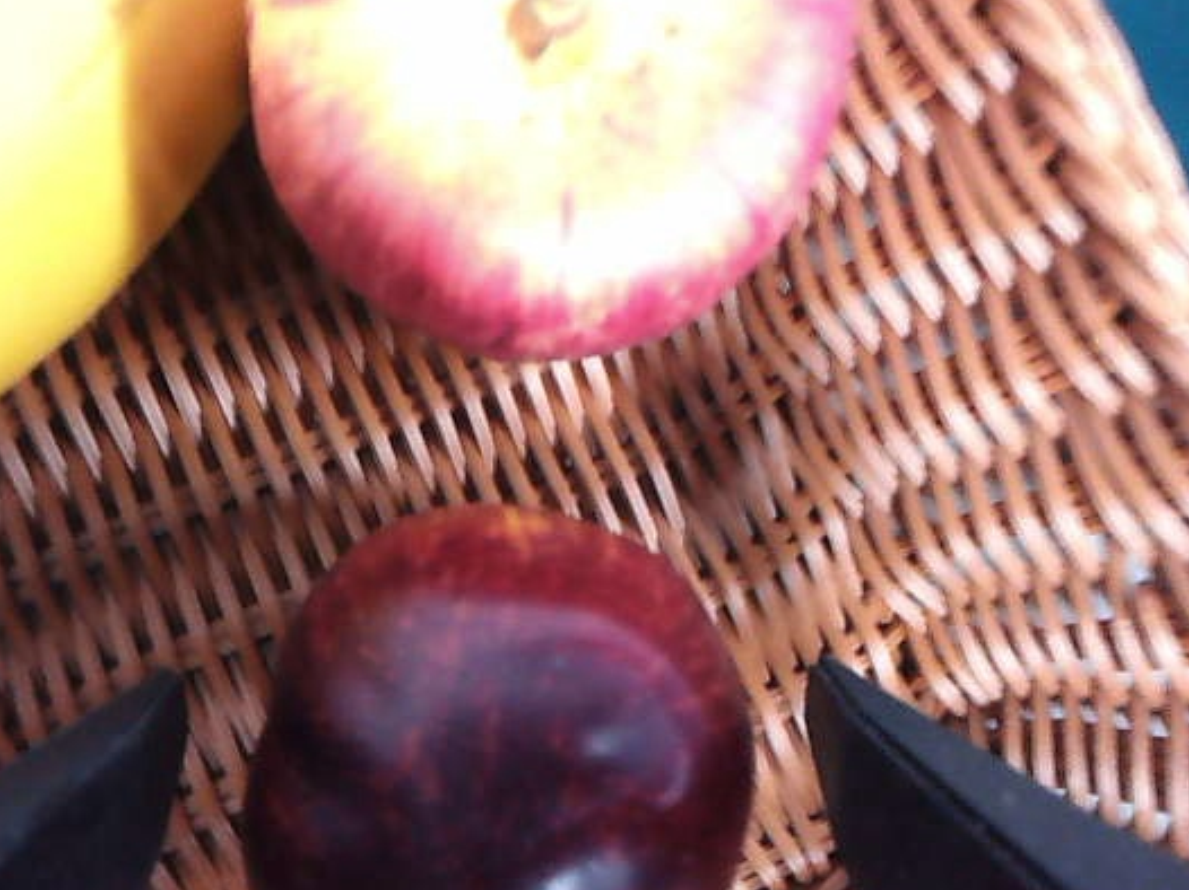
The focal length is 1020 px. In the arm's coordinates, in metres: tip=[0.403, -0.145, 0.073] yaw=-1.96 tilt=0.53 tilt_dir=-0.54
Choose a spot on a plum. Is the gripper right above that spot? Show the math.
Plum: at (500, 751)
Where the gripper would land: (509, 692)
Gap right in the picture ≈ -0.003 m
Gap up in the picture ≈ -0.004 m
Picture right, in the arm's axes = (cos(yaw), sin(yaw)) = (cos(-1.96), sin(-1.96)) = (-0.379, -0.925)
Picture up, in the arm's axes = (-sin(yaw), cos(yaw)) = (0.925, -0.379)
Move = gap right × picture right + gap up × picture up = -0.003 × (-0.379, -0.925) + (-0.004) × (0.925, -0.379) = (-0.003, 0.004) m
Goal = tip + move = (0.403, -0.145) + (-0.003, 0.004) = (0.400, -0.141) m
Distance to move = √((-0.003)² + 0.004²) = 0.005 m
Lined up (within 0.02 m)? 0.005 < 0.02, so yes
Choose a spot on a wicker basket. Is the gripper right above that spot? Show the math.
Wicker basket: at (936, 423)
Where the gripper would land: (509, 692)
Gap right in the picture ≈ 0.064 m
Gap up in the picture ≈ 0.036 m
Picture right, in the arm's axes = (cos(yaw), sin(yaw)) = (cos(-1.96), sin(-1.96)) = (-0.379, -0.925)
Picture up, in the arm's axes = (-sin(yaw), cos(yaw)) = (0.925, -0.379)
Move = gap right × picture right + gap up × picture up = 0.064 × (-0.379, -0.925) + 0.036 × (0.925, -0.379) = (0.009, -0.073) m
Goal = tip + move = (0.403, -0.145) + (0.009, -0.073) = (0.412, -0.218) m
Distance to move = √(0.009² + (-0.073)²) = 0.074 m
Lined up (within 0.02 m)? 0.074 ≥ 0.02, so no
